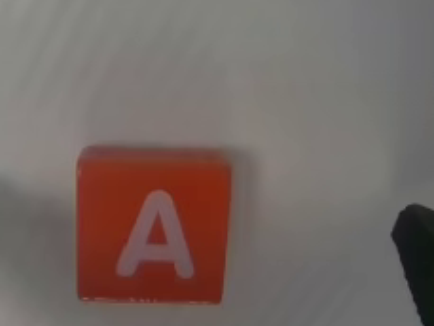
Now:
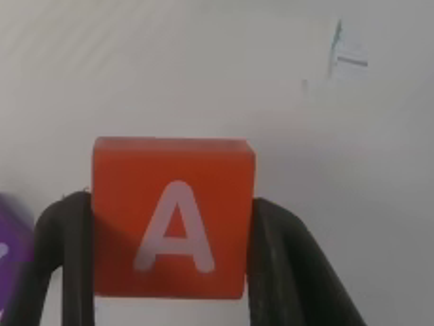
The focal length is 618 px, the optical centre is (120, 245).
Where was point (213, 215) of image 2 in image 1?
moved
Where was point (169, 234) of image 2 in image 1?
moved
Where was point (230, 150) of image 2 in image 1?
moved
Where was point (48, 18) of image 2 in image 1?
out of view
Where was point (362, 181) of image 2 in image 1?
out of view
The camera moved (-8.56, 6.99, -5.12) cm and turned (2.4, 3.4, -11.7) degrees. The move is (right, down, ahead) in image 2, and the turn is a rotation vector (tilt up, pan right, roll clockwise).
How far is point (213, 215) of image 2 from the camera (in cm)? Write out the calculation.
In image 1: it moved, so can't triangulate
Estimated depth ≈ 11.7 cm
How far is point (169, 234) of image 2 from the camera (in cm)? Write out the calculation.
In image 1: it moved, so can't triangulate
Estimated depth ≈ 11.8 cm
